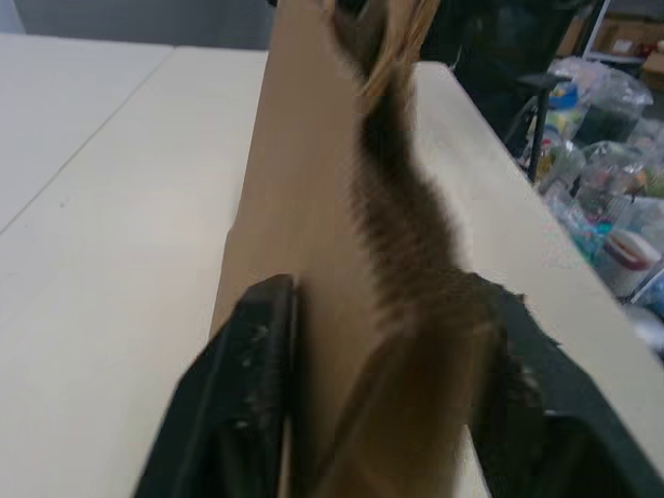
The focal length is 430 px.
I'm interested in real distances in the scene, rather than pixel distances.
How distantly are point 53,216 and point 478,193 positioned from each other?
0.32 metres

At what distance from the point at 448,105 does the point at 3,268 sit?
1.509ft

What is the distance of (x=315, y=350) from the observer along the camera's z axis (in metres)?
0.07

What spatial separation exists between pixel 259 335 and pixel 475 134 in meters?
0.43

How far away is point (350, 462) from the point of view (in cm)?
6.5

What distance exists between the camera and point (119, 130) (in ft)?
1.28

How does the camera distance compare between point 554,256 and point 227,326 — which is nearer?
point 227,326

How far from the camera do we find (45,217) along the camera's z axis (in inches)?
11.29

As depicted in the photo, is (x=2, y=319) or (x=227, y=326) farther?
(x=2, y=319)

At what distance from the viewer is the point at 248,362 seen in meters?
0.06

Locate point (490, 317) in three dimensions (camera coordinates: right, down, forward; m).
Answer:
(0.027, 0.012, 0.071)

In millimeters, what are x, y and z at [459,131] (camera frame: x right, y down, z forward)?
(135, -125, 450)

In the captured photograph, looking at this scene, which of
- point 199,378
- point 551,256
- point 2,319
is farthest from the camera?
point 551,256

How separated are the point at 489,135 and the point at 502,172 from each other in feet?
0.26

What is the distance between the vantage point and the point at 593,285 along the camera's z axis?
0.912 ft

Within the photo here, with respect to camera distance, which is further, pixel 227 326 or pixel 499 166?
pixel 499 166

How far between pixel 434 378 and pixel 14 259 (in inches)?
10.96

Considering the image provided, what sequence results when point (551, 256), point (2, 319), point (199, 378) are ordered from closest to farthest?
point (199, 378) < point (2, 319) < point (551, 256)

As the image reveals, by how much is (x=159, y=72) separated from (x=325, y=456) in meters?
0.54

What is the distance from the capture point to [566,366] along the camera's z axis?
6.7 cm

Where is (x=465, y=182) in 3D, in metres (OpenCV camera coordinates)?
(0.117, -0.058, 0.370)

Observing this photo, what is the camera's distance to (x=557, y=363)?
0.218 ft

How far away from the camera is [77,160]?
0.35 meters
